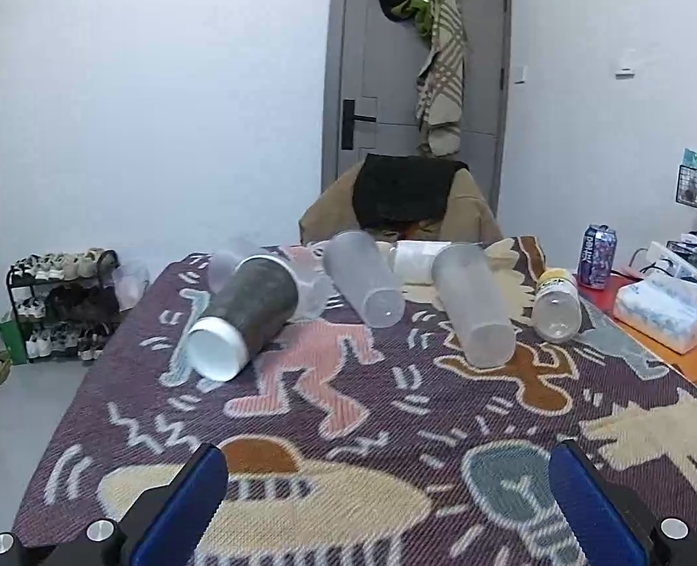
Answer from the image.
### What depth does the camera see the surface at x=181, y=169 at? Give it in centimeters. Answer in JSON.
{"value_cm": 173}

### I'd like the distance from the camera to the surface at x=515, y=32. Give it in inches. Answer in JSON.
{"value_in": 64}

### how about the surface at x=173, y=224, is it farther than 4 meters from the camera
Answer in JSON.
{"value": false}

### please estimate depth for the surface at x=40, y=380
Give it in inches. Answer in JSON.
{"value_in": 62}

